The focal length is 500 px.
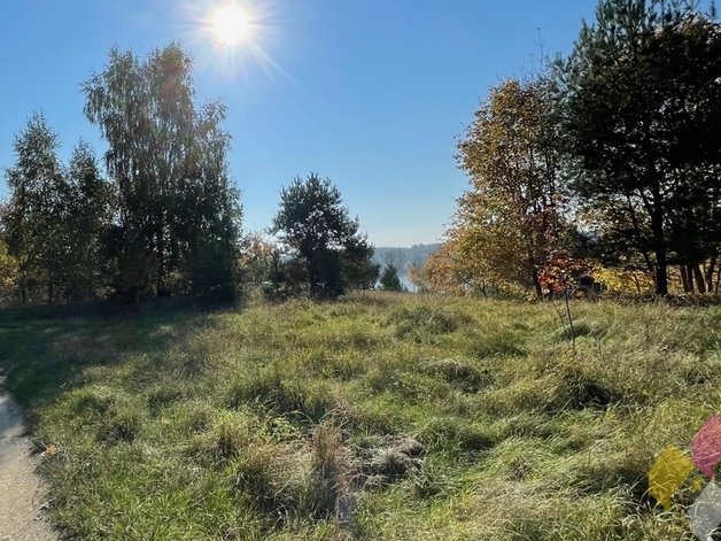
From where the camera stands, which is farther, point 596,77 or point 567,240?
point 567,240

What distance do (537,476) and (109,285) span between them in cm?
2352

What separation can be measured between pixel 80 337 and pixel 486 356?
13.4 metres

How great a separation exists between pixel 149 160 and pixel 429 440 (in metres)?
22.7

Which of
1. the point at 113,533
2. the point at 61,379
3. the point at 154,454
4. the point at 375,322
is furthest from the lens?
the point at 375,322

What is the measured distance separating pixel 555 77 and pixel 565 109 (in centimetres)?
197

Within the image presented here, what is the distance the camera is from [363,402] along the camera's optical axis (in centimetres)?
793

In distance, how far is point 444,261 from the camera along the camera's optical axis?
42.7 meters

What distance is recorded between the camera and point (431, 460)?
6050 millimetres

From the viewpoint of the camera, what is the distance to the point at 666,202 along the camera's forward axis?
18.8 meters

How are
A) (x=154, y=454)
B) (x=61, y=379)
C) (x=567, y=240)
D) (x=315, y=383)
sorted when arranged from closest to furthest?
(x=154, y=454)
(x=315, y=383)
(x=61, y=379)
(x=567, y=240)

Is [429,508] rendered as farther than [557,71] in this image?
No

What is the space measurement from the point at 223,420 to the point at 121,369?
526 centimetres

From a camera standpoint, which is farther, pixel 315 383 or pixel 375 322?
pixel 375 322

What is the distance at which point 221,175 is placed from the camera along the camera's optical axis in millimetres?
26287

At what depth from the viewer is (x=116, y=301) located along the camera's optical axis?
24431 mm

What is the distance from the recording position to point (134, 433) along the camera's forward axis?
24.0 feet

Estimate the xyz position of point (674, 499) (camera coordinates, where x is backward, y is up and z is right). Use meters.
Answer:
(-4.73, -1.79, 2.44)

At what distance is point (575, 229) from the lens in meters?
22.4

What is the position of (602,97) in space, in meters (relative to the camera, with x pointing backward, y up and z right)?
(-17.71, 5.84, 7.78)

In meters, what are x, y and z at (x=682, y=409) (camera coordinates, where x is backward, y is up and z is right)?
(-6.45, -1.49, 3.47)

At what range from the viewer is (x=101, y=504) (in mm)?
5121

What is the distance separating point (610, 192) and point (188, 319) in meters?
16.2
